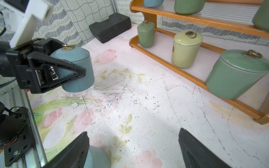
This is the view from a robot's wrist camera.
For alignment with the pale blue glossy ceramic canister at (81, 61), would you move the gripper left or right?
a: right
b: left
Answer: b
Based on the wrist camera, what up or down move of the end effector aligns it with the pale blue glossy ceramic canister at (81, 61)?
a: up: 3.9 centimetres
b: down: 3.9 centimetres
Answer: a
What's the approach-axis offset to the pale blue glossy ceramic canister at (81, 61) from the fingertips?
a: 12.4 centimetres
b: 2.8 centimetres
c: 5.8 centimetres
d: 1.3 centimetres
Answer: a
